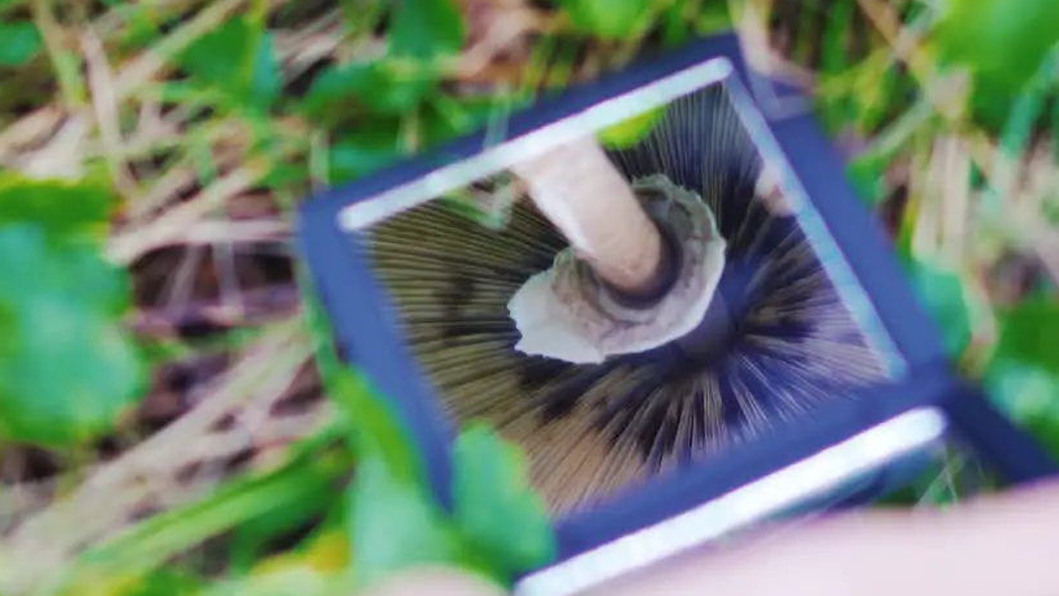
The distance from the camera to the blue mirror frame is 22.5 centimeters.
The blue mirror frame is roughly 5.4 centimeters across.
In the real world, the longest dimension of the blue mirror frame is about 8.5 centimeters.
